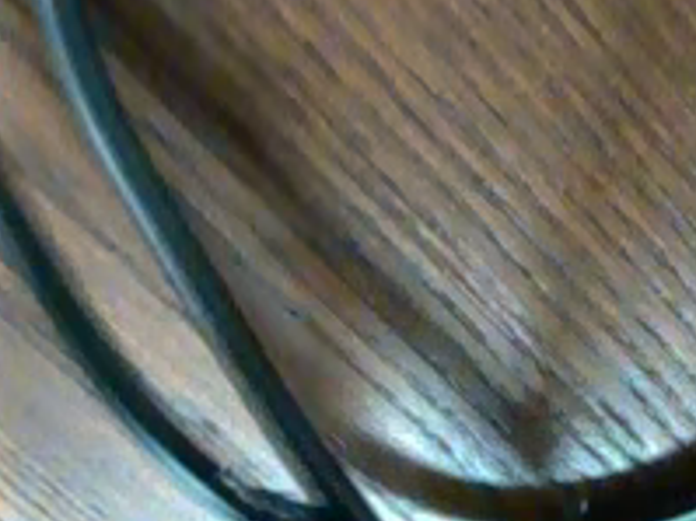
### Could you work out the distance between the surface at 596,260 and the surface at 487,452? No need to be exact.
2 cm.

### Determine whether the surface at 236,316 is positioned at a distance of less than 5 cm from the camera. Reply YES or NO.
NO.

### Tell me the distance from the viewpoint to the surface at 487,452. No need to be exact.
10 cm.

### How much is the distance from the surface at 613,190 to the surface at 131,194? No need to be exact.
4 cm.

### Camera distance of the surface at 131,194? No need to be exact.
10 cm.

